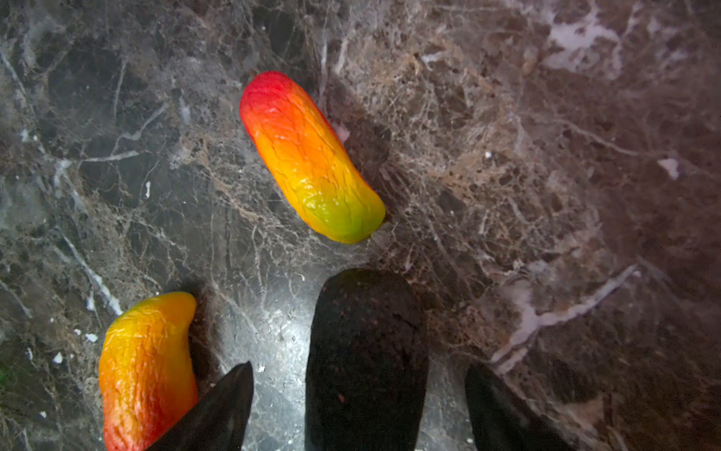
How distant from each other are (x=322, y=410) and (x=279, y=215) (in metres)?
0.088

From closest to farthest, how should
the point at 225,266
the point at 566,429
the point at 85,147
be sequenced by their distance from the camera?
the point at 566,429 → the point at 225,266 → the point at 85,147

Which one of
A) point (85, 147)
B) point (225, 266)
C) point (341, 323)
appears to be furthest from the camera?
point (85, 147)

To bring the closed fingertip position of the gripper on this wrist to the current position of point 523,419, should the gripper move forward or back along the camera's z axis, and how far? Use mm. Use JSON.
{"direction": "back", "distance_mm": 30}

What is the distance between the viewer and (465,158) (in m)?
0.120

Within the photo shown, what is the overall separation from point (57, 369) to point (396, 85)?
0.878 ft

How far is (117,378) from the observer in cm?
11.8

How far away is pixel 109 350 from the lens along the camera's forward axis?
0.398 feet

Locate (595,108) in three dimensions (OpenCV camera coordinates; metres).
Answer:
(0.103, -0.050, 0.110)

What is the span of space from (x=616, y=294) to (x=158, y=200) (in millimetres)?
238

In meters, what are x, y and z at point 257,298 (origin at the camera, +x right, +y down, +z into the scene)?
(-0.055, 0.035, 0.139)

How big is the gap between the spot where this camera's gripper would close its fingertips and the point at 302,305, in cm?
5.0

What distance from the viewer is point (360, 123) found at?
13.0cm

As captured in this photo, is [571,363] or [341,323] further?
[571,363]

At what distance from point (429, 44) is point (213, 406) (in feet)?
0.529

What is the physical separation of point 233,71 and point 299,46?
0.136 ft

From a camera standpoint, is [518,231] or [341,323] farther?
[518,231]

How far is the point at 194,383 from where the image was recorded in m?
0.139

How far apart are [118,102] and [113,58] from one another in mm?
27

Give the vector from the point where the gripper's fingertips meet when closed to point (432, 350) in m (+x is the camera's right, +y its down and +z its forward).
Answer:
(0.036, 0.003, 0.026)

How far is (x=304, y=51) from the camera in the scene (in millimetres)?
138

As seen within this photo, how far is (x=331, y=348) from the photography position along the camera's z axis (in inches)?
3.30

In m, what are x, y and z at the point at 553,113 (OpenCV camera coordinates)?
(0.088, -0.049, 0.113)

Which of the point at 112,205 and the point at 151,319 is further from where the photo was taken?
the point at 112,205

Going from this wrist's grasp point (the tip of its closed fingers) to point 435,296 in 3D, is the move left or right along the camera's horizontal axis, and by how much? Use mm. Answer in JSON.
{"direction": "right", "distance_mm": 38}

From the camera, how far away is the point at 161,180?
0.503 ft

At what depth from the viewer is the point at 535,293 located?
0.112 meters
